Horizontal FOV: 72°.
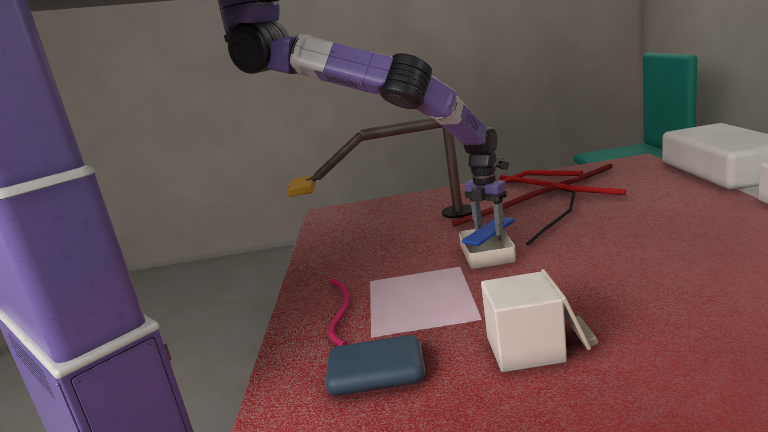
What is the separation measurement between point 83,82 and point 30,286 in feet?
10.893

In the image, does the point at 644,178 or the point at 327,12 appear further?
the point at 327,12

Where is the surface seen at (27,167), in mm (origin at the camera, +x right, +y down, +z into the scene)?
(-538, -73, 806)

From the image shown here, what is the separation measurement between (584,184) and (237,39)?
1.375 metres

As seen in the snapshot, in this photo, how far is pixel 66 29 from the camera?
11.491 ft

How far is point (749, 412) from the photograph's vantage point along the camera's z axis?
2.776 feet

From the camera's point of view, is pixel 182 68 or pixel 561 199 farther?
pixel 182 68

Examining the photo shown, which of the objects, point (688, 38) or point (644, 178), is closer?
point (644, 178)

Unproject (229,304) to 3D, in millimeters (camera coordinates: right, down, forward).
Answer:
(-933, 535, 3222)

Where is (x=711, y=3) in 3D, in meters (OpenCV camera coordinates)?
(1.767, -1.147, 2.878)

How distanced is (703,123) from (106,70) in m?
3.795

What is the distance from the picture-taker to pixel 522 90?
372.1 cm

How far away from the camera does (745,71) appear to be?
8.866 ft

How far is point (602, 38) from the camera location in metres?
3.628

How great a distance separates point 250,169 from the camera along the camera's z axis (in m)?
3.837

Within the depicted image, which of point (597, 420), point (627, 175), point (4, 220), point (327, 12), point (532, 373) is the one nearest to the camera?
point (4, 220)

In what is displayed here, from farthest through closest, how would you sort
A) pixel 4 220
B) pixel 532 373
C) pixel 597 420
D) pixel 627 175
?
pixel 627 175
pixel 532 373
pixel 597 420
pixel 4 220

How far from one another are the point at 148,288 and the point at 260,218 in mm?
900

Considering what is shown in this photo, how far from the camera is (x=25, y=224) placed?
80.2cm

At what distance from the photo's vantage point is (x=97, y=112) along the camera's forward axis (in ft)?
12.063

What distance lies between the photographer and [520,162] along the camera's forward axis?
388.5 centimetres

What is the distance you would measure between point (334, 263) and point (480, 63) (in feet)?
8.003

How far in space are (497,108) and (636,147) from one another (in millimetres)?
1079
